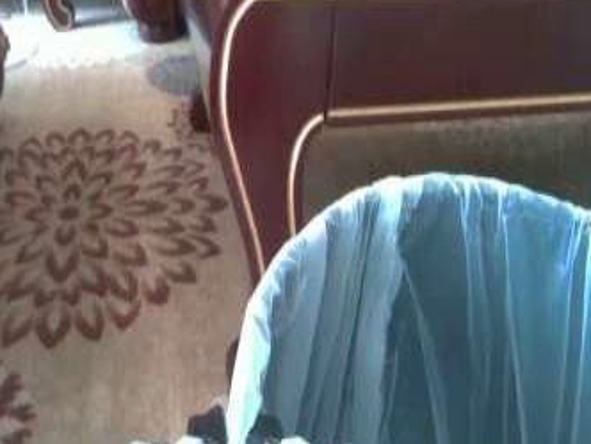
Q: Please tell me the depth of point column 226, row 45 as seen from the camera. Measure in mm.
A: Somewhere near 560mm.
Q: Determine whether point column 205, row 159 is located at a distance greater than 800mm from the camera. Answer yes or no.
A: Yes
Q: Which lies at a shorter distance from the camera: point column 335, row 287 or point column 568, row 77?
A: Point column 335, row 287 is in front.
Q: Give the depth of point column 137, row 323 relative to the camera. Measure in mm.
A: Around 860mm.
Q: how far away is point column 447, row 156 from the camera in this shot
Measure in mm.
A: Depth: 1296mm.
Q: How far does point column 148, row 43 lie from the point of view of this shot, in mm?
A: Roughly 1693mm.
